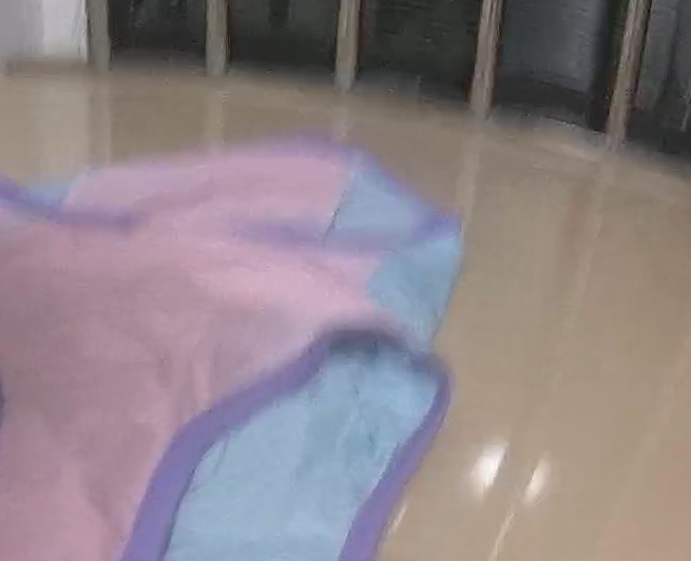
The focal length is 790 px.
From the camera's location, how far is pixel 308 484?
0.246 m

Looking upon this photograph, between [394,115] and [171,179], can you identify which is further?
[394,115]

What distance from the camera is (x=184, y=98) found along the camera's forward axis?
2.362ft

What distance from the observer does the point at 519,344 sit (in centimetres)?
36.2

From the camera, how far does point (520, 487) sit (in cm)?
26.6

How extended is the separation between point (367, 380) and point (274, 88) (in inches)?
21.48

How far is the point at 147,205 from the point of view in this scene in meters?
0.451

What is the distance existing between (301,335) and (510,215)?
25.0 cm

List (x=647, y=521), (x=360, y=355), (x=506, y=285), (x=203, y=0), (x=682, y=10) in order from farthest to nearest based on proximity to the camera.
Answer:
(x=203, y=0), (x=682, y=10), (x=506, y=285), (x=360, y=355), (x=647, y=521)

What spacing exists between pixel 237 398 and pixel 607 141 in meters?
0.586

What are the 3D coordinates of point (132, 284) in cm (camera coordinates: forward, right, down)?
(35.5, -9.7, 0.1)

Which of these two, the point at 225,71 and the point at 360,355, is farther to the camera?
the point at 225,71

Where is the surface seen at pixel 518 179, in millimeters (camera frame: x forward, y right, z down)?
(614, 137, -83)

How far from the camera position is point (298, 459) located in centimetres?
25.6

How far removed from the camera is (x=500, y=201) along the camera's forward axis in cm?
55.4

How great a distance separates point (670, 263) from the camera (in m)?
0.507

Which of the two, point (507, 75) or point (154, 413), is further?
point (507, 75)

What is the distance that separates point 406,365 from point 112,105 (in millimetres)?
476

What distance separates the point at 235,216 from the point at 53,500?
0.249m

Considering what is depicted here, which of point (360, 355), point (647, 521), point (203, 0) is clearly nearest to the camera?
point (647, 521)

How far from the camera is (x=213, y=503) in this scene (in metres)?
0.230

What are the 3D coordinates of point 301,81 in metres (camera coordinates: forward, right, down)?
(0.811, -0.038, -0.208)

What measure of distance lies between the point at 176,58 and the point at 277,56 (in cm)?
11.2
